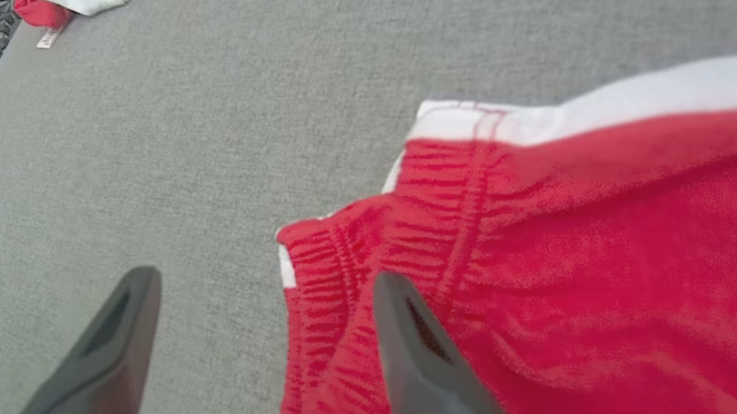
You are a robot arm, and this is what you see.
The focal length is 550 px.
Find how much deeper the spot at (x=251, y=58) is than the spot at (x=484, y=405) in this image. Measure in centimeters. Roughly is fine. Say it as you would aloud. seventeen centimetres
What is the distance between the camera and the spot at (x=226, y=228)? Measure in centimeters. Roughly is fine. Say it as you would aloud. twenty-one centimetres
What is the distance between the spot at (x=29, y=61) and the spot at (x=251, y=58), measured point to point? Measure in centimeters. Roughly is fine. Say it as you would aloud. twenty-five centimetres
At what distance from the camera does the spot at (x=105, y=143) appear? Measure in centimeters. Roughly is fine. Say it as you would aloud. twenty-eight centimetres
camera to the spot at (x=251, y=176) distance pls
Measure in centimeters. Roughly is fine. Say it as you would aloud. twenty-two centimetres
